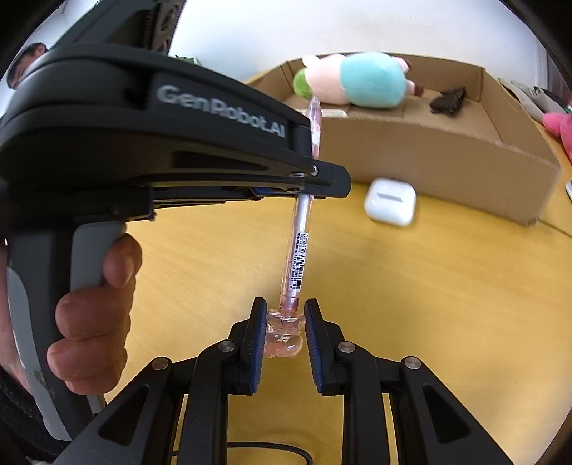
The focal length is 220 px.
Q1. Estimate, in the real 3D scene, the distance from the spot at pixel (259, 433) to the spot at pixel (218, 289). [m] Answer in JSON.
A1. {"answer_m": 0.134}

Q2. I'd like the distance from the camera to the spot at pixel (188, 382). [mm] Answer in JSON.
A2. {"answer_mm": 62}

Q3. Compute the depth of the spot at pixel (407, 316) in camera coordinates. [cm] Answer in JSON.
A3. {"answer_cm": 13.2}

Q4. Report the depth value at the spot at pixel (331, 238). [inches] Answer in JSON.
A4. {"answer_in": 7.4}

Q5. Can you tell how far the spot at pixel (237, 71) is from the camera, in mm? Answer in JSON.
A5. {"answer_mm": 878}

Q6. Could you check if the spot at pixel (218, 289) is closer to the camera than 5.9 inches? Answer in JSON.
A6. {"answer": false}

